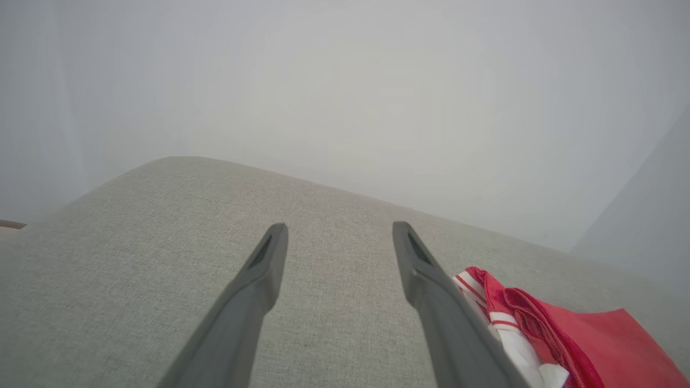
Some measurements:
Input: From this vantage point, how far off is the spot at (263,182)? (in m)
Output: 0.397
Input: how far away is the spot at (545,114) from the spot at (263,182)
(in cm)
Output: 59.3
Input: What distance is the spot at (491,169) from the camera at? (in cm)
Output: 62.4
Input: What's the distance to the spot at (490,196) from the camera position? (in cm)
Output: 65.9
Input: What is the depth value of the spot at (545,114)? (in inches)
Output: 22.0
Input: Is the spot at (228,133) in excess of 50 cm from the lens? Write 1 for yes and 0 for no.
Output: 1
